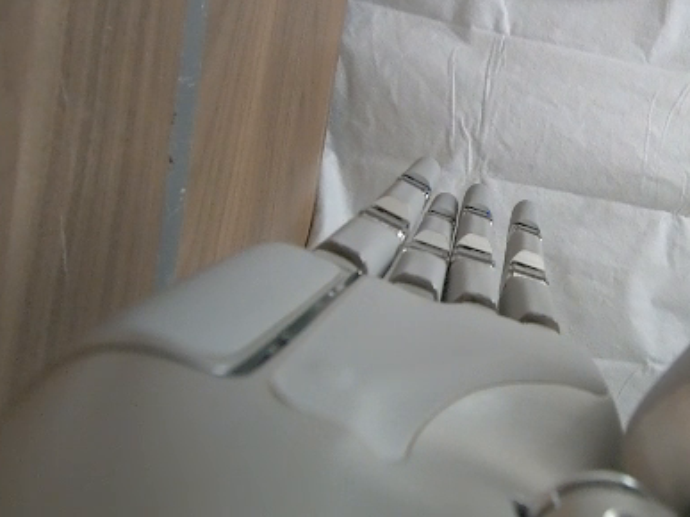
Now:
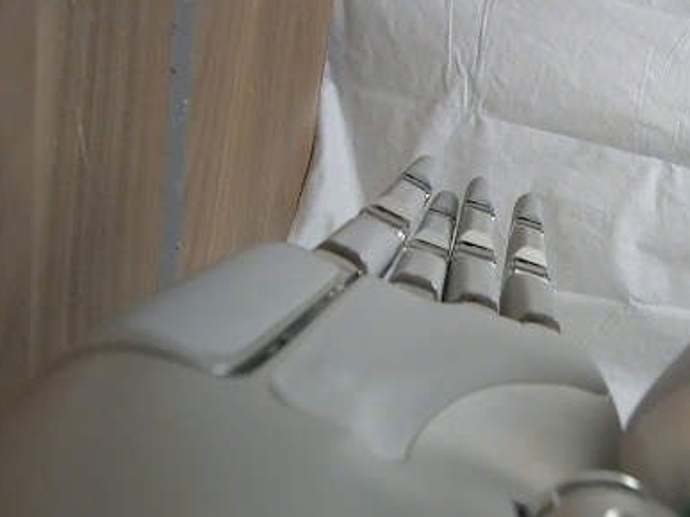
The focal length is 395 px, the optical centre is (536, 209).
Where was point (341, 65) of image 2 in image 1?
[342, 134]
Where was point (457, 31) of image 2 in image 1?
[460, 96]
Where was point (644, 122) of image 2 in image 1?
[651, 175]
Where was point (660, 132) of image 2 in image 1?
[667, 185]
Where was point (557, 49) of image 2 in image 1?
[560, 108]
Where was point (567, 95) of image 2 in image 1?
[573, 153]
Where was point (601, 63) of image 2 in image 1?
[605, 120]
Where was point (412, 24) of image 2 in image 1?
[415, 91]
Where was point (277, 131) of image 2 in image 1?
[276, 207]
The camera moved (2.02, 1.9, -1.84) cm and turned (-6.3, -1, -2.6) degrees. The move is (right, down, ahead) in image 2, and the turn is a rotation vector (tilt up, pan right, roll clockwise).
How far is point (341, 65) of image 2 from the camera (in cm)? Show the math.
In image 1: (342, 134)
Lens distortion: small, but non-square pixels can throw off triangulation
Depth ≈ 50.0 cm
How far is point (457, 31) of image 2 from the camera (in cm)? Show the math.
In image 1: (460, 96)
Lens distortion: small, but non-square pixels can throw off triangulation
Depth ≈ 51.0 cm
